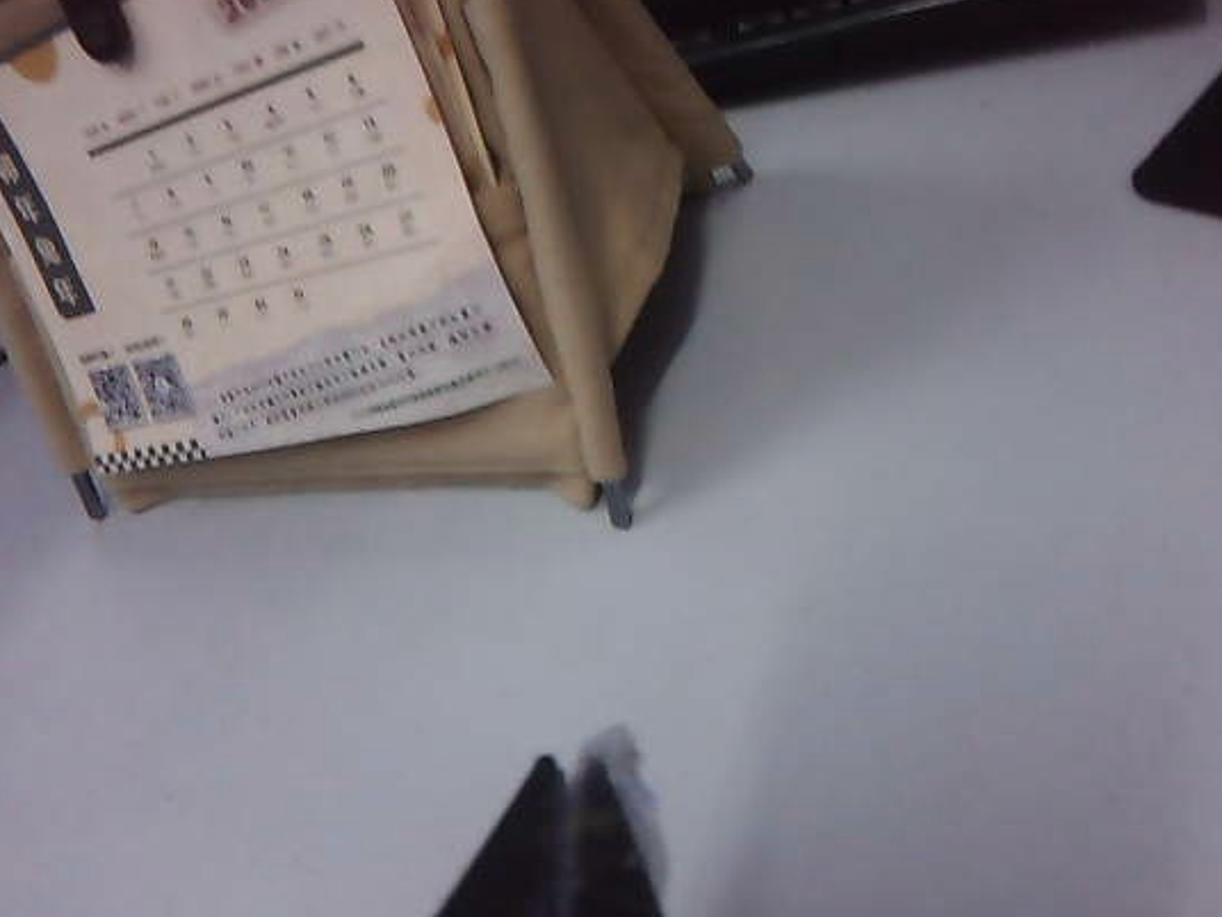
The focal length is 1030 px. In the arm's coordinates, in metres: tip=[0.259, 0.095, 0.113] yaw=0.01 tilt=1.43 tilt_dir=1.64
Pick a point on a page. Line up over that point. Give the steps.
Page: pixel (267, 211)
Where the gripper would land: below the picture
Gap right in the picture ≈ -0.098 m
Gap up in the picture ≈ 0.164 m
Picture right, in the arm's axes = (cos(yaw), sin(yaw)) = (cos(0.01), sin(0.01)) = (1.000, 0.010)
Picture up, in the arm's axes = (-sin(yaw), cos(yaw)) = (-0.010, 1.000)
Move = gap right × picture right + gap up × picture up = -0.098 × (1.000, 0.010) + 0.164 × (-0.010, 1.000) = (-0.100, 0.163) m
Goal = tip + move = (0.259, 0.095) + (-0.100, 0.163) = (0.159, 0.258) m
Length of the move = √((-0.100)² + 0.163²) = 0.191 m
Lined up to begin with (within 0.02 m)? 0.191 ≥ 0.02, so no
